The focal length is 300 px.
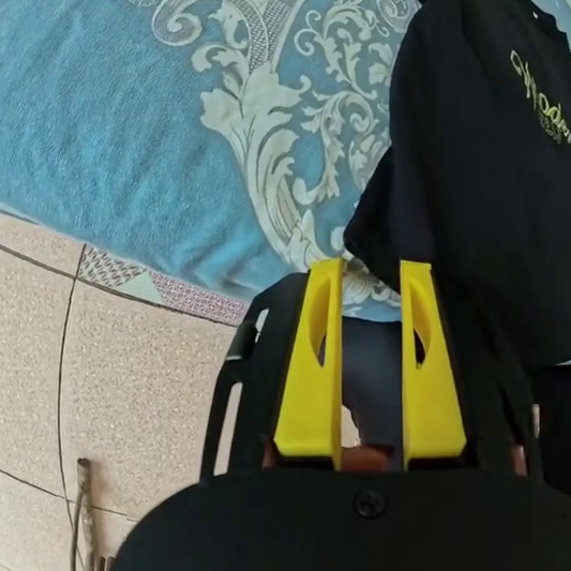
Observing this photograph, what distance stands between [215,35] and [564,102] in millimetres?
756

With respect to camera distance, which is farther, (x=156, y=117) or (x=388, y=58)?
(x=388, y=58)

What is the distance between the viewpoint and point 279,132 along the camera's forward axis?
23.7 cm

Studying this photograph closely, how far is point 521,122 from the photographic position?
0.35 meters

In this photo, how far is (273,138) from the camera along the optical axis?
0.774 ft

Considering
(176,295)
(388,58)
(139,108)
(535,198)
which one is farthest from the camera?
(176,295)

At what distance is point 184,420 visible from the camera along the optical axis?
94.3 cm

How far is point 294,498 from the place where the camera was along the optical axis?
0.166ft

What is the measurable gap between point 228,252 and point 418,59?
1.012ft

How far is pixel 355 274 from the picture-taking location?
266 millimetres

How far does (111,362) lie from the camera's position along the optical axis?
0.87 meters

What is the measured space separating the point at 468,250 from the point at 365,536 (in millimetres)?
345

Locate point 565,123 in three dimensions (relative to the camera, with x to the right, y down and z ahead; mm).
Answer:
(597, -373, 402)

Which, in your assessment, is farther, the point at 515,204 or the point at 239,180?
the point at 515,204

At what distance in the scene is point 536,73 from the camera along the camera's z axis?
1.199ft

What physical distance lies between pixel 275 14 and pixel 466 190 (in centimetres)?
29.1

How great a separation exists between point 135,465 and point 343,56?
1205 millimetres

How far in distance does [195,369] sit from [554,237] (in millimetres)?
1020

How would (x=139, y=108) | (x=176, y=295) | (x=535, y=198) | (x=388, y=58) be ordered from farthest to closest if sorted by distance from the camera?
(x=176, y=295) → (x=535, y=198) → (x=388, y=58) → (x=139, y=108)

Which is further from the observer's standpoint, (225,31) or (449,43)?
(449,43)

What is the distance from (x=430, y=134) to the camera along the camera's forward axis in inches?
11.08

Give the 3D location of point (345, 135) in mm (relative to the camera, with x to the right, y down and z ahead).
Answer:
(50, -141, 257)

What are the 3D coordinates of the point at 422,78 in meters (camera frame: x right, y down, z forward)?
(0.146, -0.246, 0.274)
